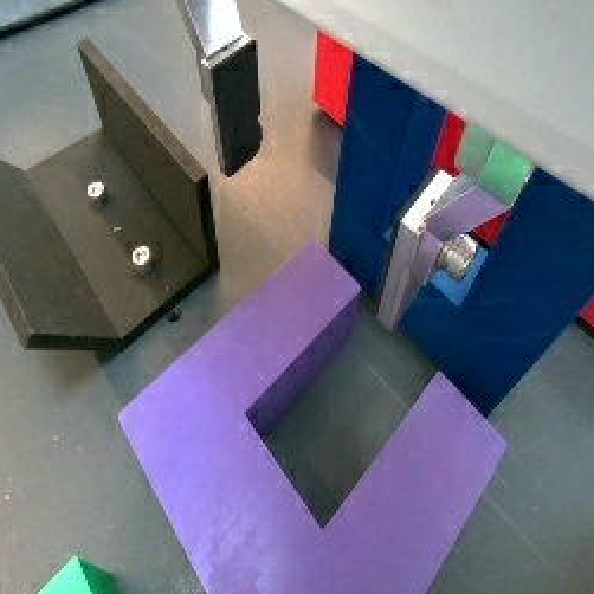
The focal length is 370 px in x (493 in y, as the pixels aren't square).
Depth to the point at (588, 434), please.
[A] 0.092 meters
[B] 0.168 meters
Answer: B
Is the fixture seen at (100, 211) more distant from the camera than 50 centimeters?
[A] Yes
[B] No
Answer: B
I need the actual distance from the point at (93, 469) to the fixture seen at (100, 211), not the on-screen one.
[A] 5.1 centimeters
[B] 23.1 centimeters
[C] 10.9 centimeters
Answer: C
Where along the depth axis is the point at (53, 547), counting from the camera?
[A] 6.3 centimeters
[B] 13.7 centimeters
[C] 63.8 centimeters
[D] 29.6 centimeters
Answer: B
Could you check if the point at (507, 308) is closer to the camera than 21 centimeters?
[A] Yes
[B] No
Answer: A
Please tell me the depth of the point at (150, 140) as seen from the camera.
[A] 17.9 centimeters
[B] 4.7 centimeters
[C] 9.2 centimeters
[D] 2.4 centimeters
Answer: A
